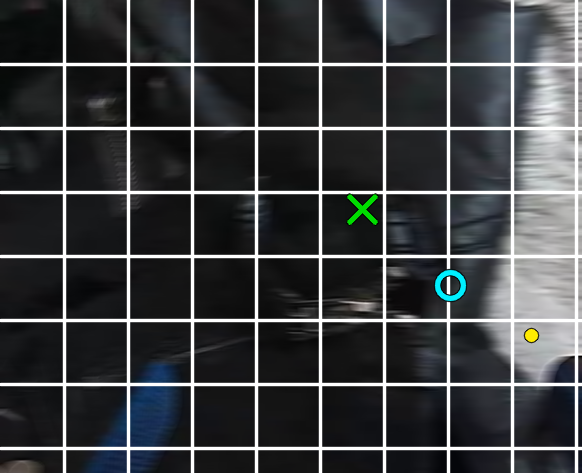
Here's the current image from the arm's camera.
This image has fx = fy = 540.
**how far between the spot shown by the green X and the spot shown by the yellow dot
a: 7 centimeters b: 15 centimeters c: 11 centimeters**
a: 7 centimeters

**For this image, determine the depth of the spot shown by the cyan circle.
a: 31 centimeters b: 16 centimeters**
b: 16 centimeters

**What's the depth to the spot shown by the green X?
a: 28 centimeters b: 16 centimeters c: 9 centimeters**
b: 16 centimeters

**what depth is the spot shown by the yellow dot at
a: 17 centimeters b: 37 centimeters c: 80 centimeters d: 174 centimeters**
a: 17 centimeters

